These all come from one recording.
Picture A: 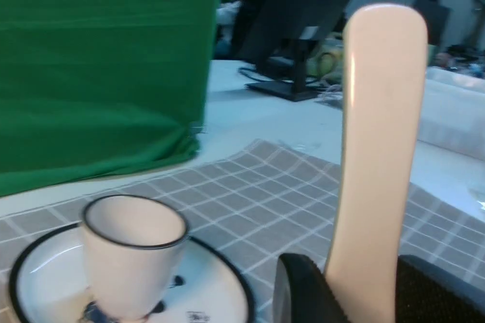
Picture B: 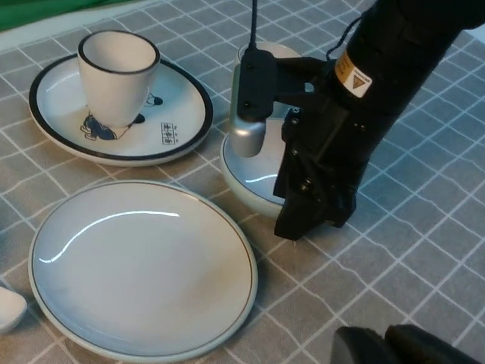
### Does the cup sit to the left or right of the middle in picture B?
Left.

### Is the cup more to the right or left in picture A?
Left.

